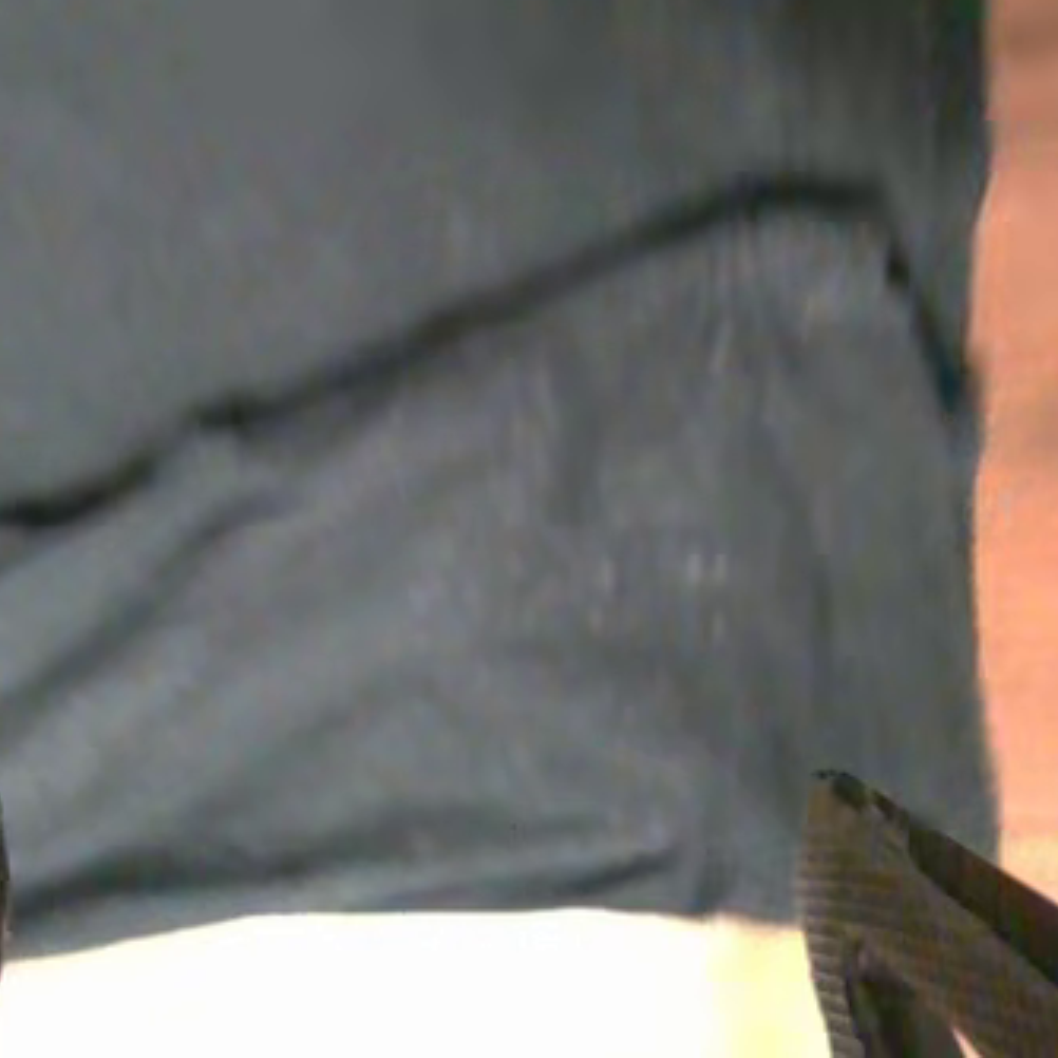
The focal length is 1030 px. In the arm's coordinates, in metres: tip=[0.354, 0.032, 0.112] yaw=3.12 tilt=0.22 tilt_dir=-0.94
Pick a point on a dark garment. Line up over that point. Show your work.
Dark garment: at (182, 362)
Spot straight below the gripper: (479, 502)
Gap right in the image ≈ -0.064 m
Gap up in the image ≈ 0.028 m
Image right, in the arm's axes = (cos(yaw), sin(yaw)) = (cos(3.12), sin(3.12)) = (-1.000, 0.022)
Image up, in the arm's axes = (-sin(yaw), cos(yaw)) = (-0.022, -1.000)
Move = gap right × image right + gap up × image up = -0.064 × (-1.000, 0.022) + 0.028 × (-0.022, -1.000) = (0.063, -0.029) m
Target = tip + move = (0.354, 0.032) + (0.063, -0.029) = (0.417, 0.003) m
Distance to move = √(0.063² + (-0.029)²) = 0.069 m
Lined up before moving (within 0.02 m)? 0.069 ≥ 0.02, so no
